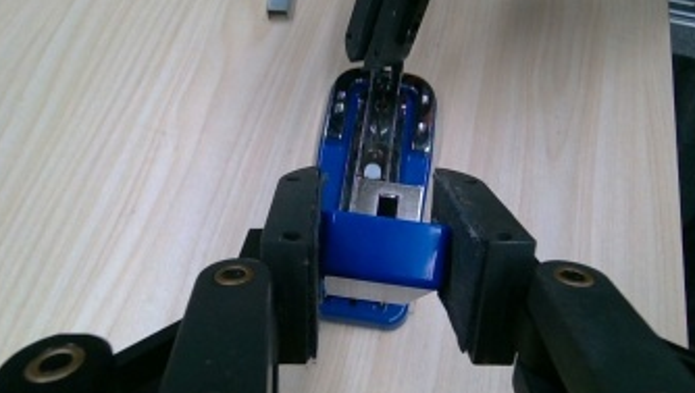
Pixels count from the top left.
Estimate how far from the lens pixel [144, 317] is. In cm, please. No need to be exact. Digits only.
Answer: 20
Estimate how far from the lens pixel [142, 38] is. In cm, please. No need to be exact. Digits only.
Answer: 27
Estimate how far from the lens pixel [369, 109] is. In cm, please. No need to be exact. Digits only.
Answer: 23
